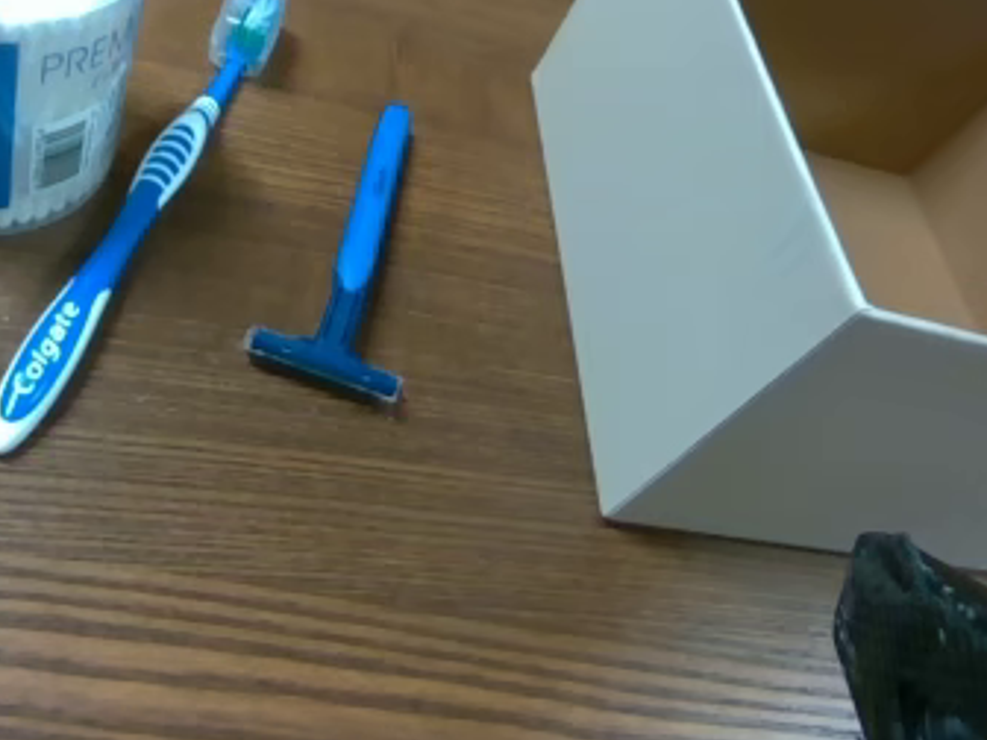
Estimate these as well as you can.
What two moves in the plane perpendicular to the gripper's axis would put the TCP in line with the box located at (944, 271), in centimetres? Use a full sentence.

The alignment correction needed for the box located at (944, 271) in the gripper's own frame is 22.4 centimetres right and 10.6 centimetres down.

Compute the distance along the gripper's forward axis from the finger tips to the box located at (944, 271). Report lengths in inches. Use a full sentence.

Along the gripper's pointing direction, the box located at (944, 271) lies ahead of the fingertips by 10.5 inches.

